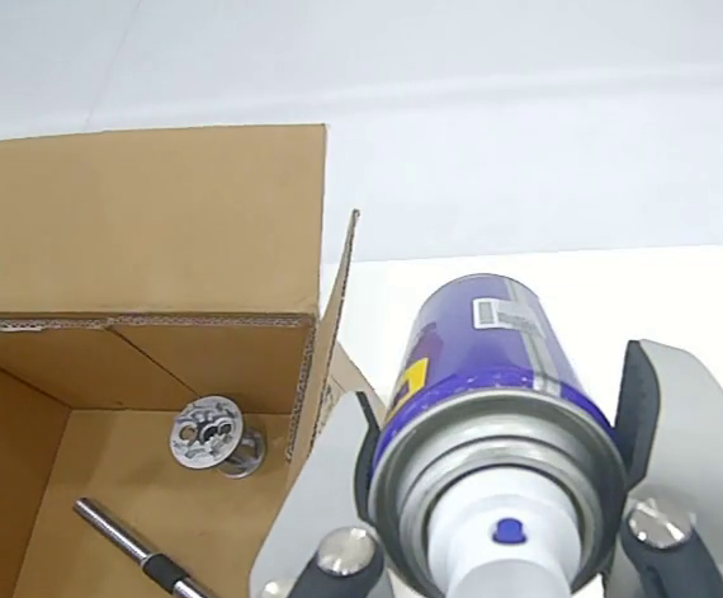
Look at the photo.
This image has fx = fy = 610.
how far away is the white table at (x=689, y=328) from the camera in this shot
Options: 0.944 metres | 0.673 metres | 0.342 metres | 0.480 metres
0.480 metres

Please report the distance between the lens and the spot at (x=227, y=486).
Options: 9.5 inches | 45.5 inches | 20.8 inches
20.8 inches

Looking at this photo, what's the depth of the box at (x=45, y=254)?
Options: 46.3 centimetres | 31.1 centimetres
46.3 centimetres

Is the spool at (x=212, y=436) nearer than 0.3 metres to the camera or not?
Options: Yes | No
No

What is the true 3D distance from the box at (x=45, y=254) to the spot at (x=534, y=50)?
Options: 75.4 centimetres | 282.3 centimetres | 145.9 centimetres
145.9 centimetres

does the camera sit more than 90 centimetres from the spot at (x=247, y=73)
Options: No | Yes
Yes

